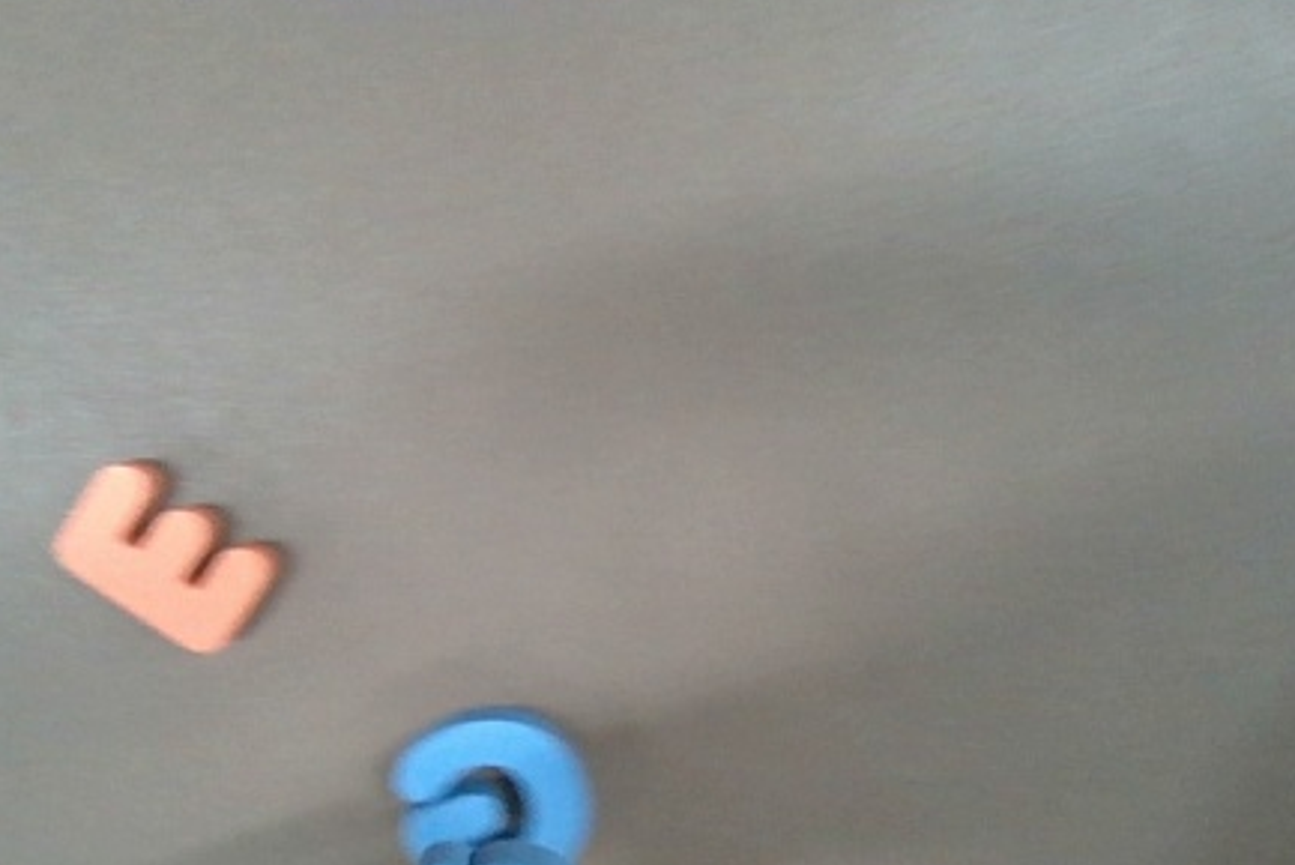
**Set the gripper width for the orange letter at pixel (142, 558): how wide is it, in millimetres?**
About 21 mm

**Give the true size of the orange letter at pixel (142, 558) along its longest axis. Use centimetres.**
About 3.3 cm

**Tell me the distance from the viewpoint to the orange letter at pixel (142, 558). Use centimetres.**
About 19.0 cm

